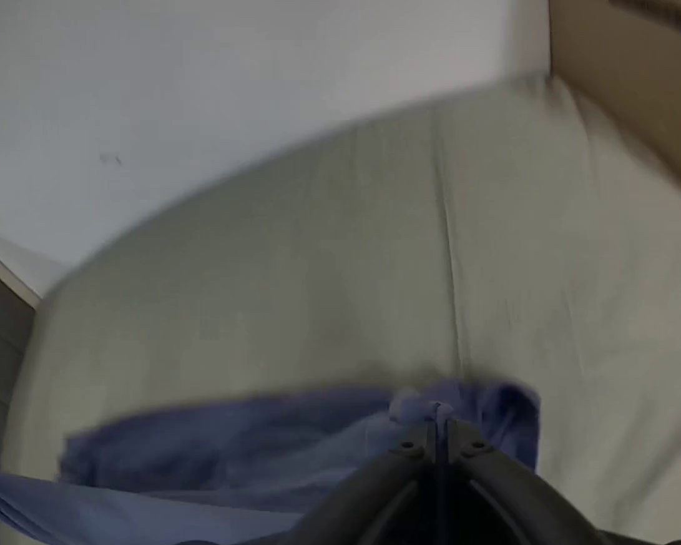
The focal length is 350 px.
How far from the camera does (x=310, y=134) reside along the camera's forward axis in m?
0.678

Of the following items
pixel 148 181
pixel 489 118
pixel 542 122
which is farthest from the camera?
pixel 148 181

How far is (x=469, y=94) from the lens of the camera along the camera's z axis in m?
0.556

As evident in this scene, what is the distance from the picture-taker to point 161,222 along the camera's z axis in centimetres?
67.4

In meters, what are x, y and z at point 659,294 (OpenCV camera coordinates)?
(0.284, 0.020, 0.228)

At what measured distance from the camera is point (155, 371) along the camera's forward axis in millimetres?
423

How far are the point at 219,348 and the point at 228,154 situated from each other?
44.2cm

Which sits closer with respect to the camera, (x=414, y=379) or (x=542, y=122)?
(x=414, y=379)

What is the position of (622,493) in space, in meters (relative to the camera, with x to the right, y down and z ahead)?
(0.186, 0.161, 0.159)

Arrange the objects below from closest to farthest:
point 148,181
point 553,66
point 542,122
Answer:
point 542,122 < point 553,66 < point 148,181

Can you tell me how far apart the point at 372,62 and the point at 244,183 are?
31.4 centimetres

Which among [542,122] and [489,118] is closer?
[542,122]

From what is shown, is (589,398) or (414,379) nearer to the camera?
(589,398)

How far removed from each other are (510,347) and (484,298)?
0.055m

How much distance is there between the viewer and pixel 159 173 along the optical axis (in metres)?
0.700

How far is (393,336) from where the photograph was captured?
31.9 cm

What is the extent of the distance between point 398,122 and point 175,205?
47.0cm

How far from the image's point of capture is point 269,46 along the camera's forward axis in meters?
0.543

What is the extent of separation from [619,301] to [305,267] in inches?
13.26

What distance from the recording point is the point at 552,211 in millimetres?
333

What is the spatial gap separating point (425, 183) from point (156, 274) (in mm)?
449

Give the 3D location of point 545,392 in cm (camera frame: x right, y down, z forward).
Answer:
(15.5, 9.5, 23.1)

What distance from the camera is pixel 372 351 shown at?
0.317m
